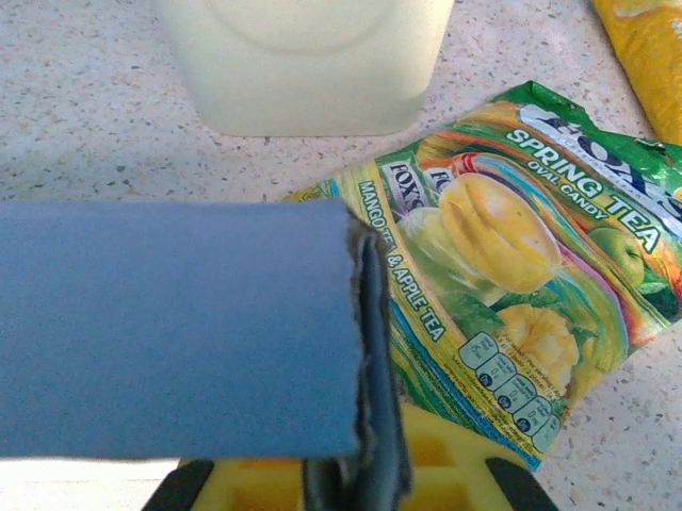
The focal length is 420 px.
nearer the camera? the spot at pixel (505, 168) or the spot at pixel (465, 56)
the spot at pixel (505, 168)
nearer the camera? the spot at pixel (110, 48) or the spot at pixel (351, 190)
the spot at pixel (351, 190)
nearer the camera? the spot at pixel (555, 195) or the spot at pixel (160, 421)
the spot at pixel (160, 421)
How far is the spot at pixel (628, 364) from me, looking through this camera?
166 mm
